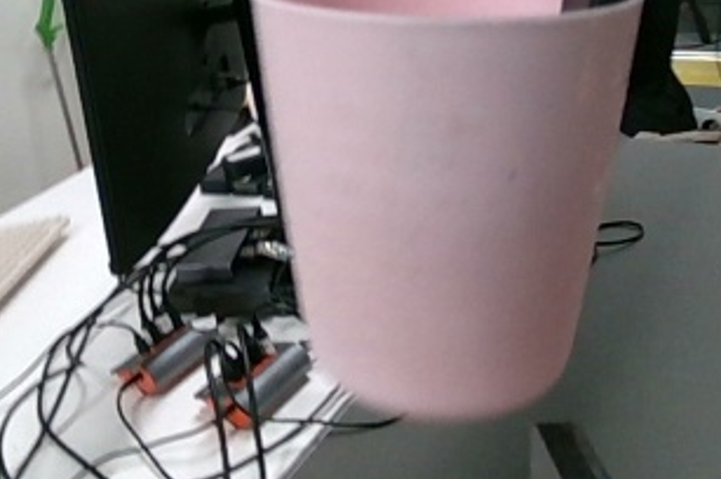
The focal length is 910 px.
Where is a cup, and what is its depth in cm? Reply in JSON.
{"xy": [442, 104], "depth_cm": 18.3}
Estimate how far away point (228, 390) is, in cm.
82.2
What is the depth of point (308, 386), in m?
0.833
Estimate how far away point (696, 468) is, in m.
0.666
